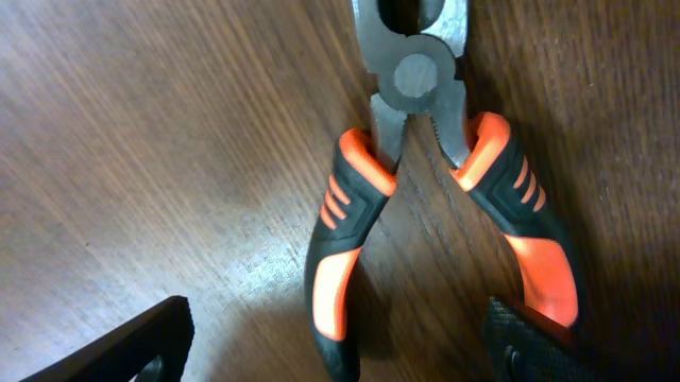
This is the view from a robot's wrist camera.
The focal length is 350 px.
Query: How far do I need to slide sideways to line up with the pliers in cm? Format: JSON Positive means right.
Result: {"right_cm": 1.6}
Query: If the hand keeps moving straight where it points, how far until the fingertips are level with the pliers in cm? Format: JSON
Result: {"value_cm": 0.6}
